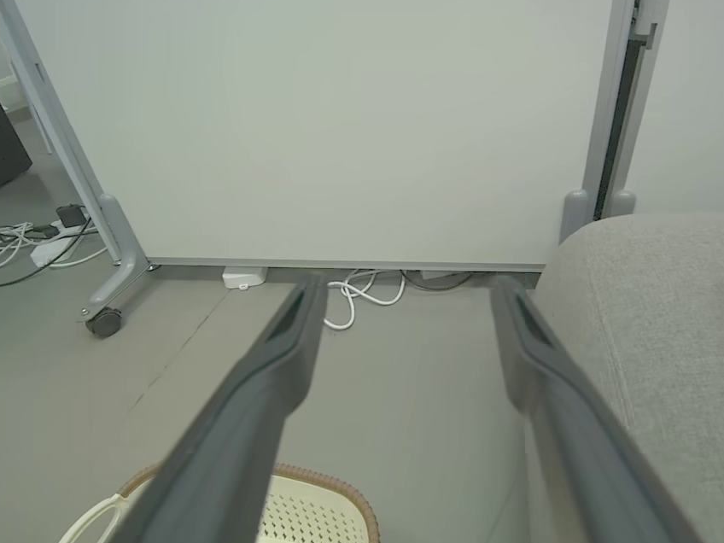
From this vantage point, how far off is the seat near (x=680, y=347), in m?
0.263 m
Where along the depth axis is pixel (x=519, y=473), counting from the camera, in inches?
22.2 in
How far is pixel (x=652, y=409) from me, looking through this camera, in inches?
9.5 in
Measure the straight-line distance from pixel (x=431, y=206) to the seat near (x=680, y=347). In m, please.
0.561 m
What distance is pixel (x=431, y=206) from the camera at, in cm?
78.7 cm
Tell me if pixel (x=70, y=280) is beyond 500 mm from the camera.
yep
